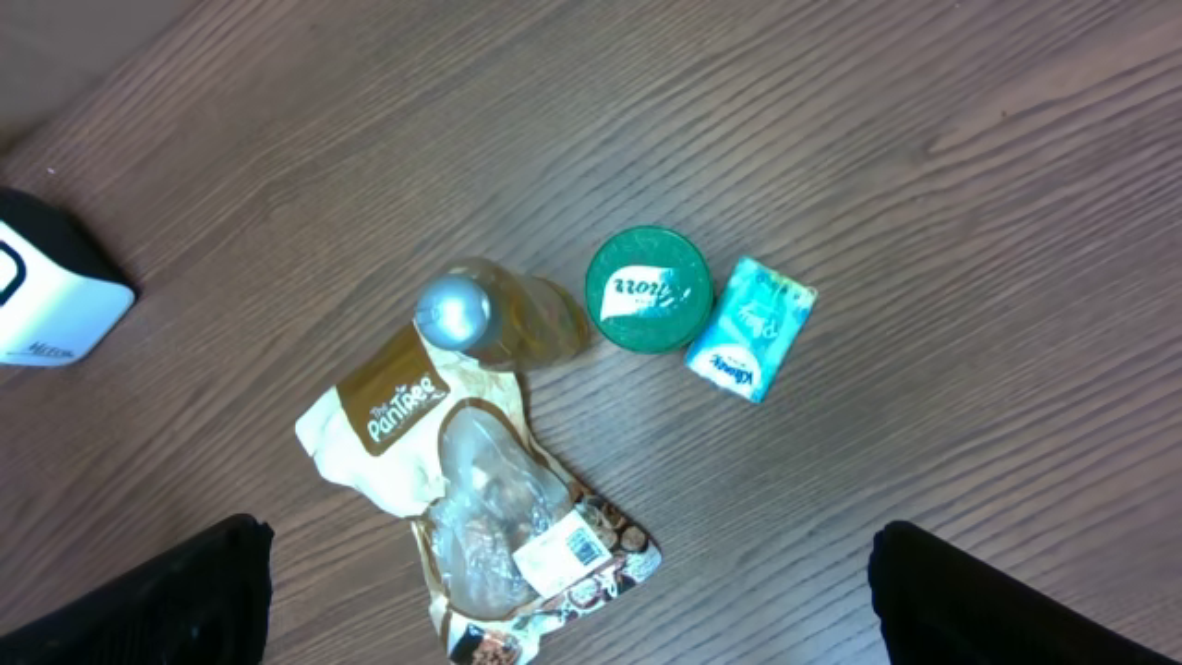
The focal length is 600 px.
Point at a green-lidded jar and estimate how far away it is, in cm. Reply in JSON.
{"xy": [651, 287], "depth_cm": 29.9}
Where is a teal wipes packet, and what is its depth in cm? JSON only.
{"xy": [735, 353], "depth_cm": 35.2}
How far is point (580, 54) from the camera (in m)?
0.40
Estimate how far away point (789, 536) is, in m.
0.37
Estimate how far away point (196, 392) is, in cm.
44.9
